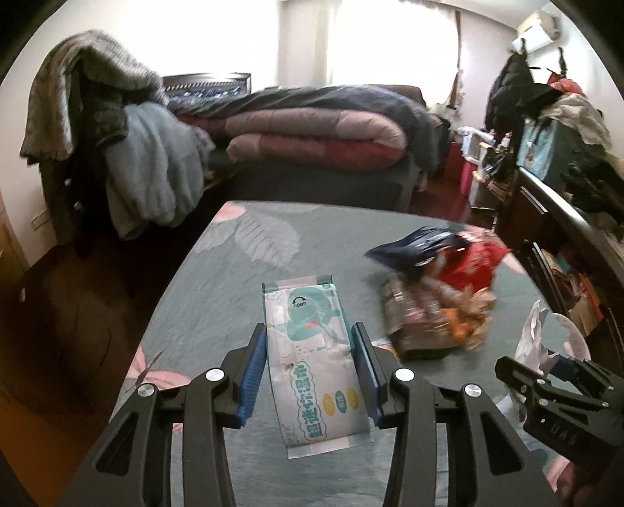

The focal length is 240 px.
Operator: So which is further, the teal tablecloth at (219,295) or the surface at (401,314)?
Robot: the teal tablecloth at (219,295)
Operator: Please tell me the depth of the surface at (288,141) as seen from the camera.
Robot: 24.1 inches
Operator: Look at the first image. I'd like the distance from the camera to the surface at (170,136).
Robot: 19.0 inches
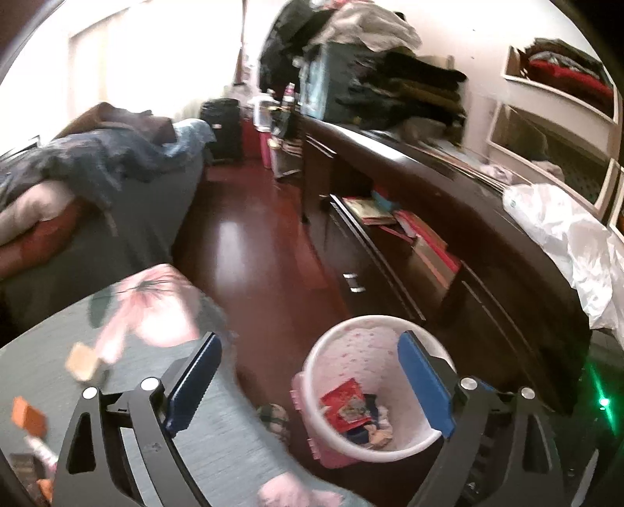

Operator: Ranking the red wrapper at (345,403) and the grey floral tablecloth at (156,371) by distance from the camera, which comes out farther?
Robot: the red wrapper
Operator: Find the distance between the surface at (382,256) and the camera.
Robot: 23.1 inches
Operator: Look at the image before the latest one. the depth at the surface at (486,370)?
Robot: 7.0 inches
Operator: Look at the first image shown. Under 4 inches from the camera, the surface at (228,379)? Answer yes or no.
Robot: yes
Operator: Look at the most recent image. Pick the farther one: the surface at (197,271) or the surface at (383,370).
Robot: the surface at (197,271)
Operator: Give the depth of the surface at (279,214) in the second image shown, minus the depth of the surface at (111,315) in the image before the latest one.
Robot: 31.3 inches
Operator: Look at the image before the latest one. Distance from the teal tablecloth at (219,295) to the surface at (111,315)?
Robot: 35.5 inches
